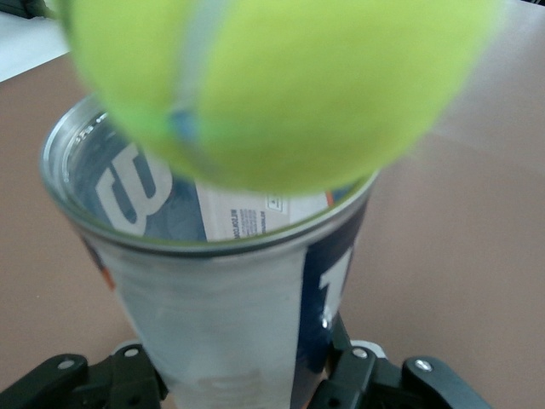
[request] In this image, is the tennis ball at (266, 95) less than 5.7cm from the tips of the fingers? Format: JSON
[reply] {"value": false}
